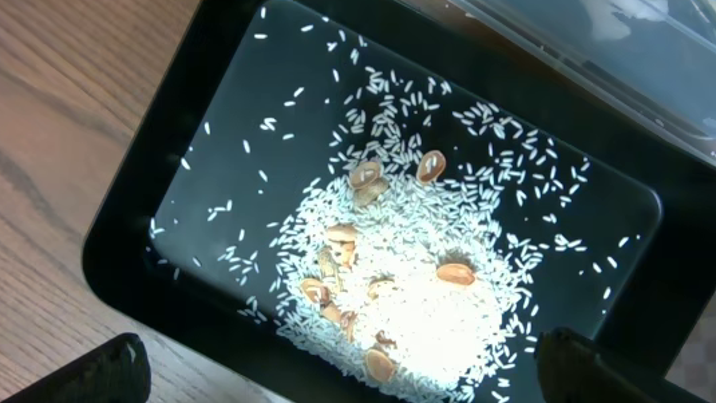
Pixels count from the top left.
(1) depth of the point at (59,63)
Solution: about 23.2cm
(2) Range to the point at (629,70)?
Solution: about 22.4cm
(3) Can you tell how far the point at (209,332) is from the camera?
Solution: about 21.8cm
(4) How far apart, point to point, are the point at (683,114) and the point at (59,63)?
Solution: about 33.6cm
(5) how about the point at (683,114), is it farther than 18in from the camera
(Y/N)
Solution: N
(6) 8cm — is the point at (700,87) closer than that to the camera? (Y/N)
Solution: N
